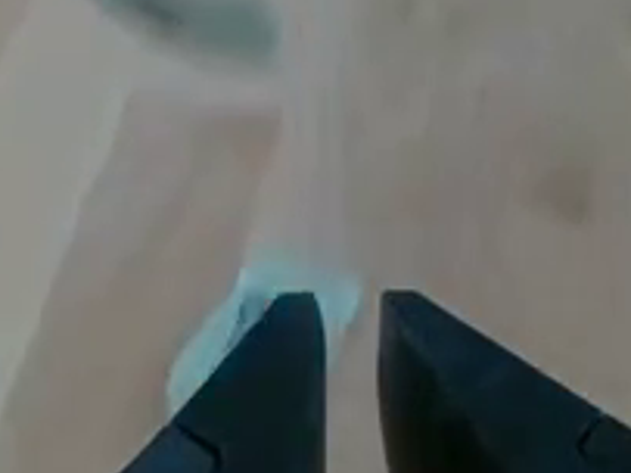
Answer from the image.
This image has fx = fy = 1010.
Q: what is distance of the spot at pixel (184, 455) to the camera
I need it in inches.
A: 2.8
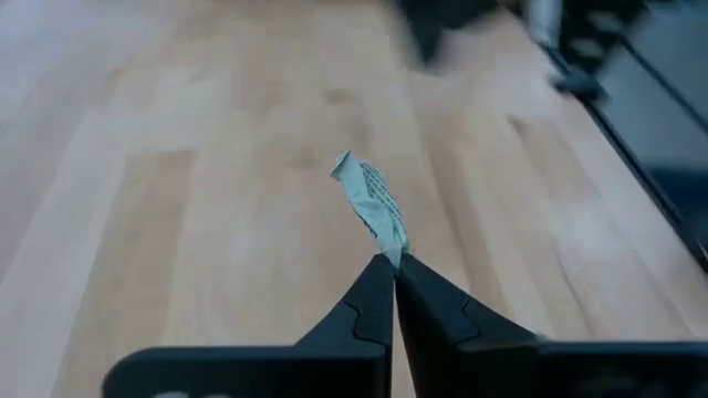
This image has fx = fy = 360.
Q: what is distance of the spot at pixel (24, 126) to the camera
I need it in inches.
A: 10.6
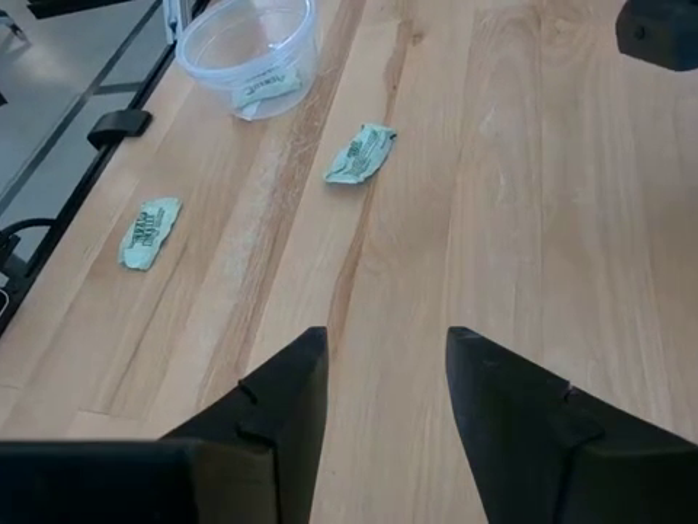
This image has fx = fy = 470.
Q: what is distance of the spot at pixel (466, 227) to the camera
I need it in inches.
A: 9.9
